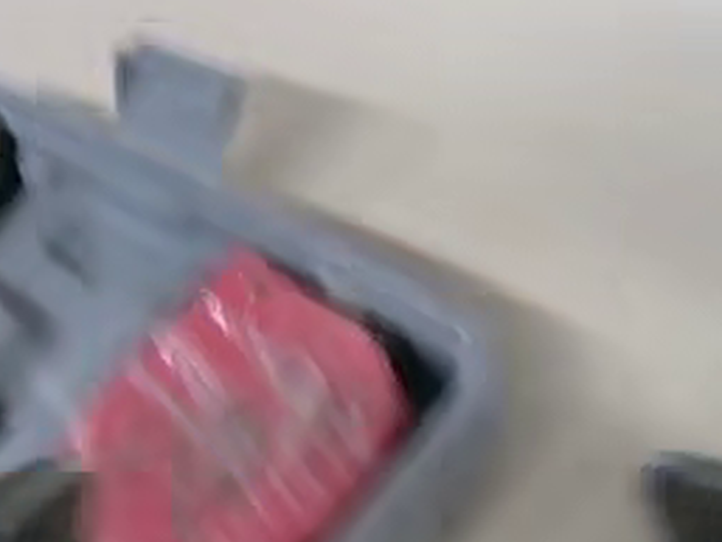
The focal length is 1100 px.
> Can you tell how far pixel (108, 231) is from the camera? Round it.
22 cm
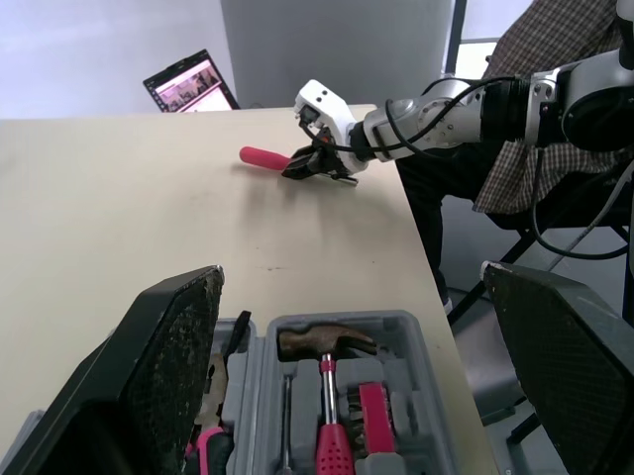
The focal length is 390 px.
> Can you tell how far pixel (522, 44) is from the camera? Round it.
72 cm
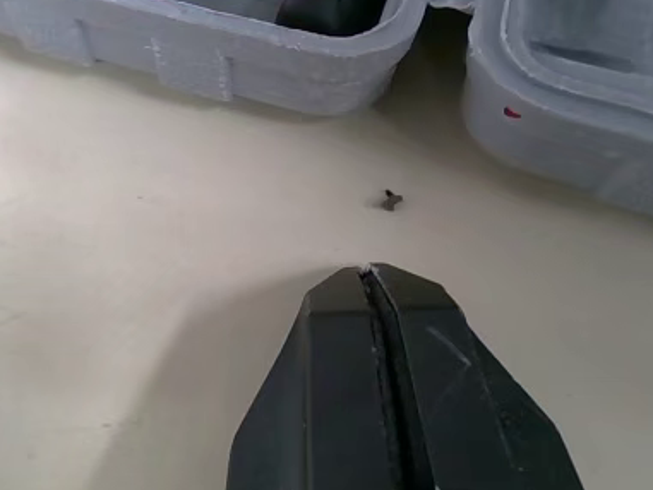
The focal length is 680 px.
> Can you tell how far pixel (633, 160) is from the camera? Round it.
10 cm
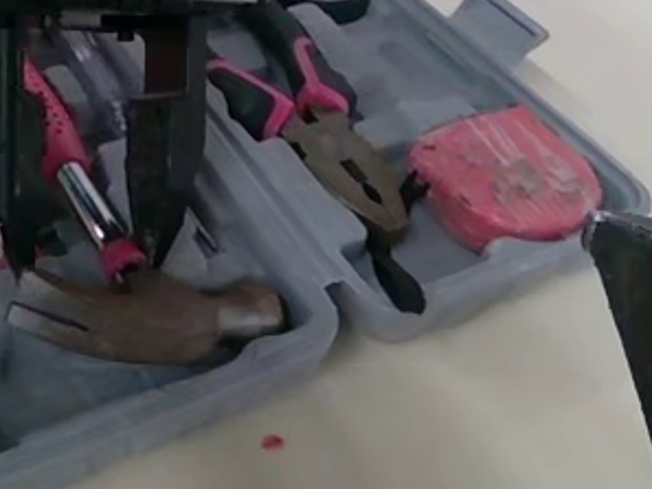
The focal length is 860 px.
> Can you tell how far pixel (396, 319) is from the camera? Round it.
25 cm
